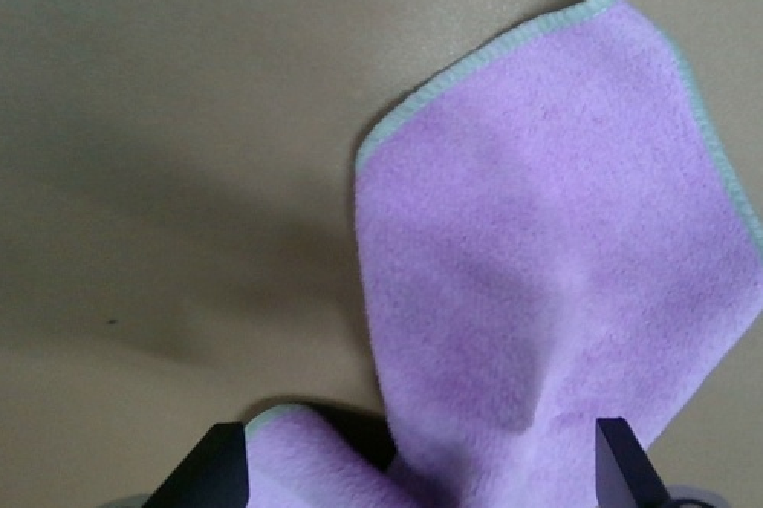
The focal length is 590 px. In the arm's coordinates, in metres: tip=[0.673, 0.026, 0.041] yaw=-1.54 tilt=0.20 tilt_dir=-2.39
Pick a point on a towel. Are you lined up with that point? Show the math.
Towel: at (558, 286)
Where the gripper would land: (420, 401)
Gap right in the picture: about 0.045 m
Gap up in the picture: about 0.029 m
Picture right, in the arm's axes = (cos(yaw), sin(yaw)) = (cos(-1.54), sin(-1.54)) = (0.031, -1.000)
Picture up, in the arm's axes = (-sin(yaw), cos(yaw)) = (1.000, 0.031)
Move = gap right * picture right + gap up * picture up = 0.045 * (0.031, -1.000) + 0.029 * (1.000, 0.031) = (0.030, -0.044) m
Target = tip + move = (0.673, 0.026) + (0.030, -0.044) = (0.703, -0.018) m
Distance to move = sqrt(0.030^2 + (-0.044)^2) = 0.053 m
Lined up (within 0.02 m)? 0.053 >= 0.02, so no
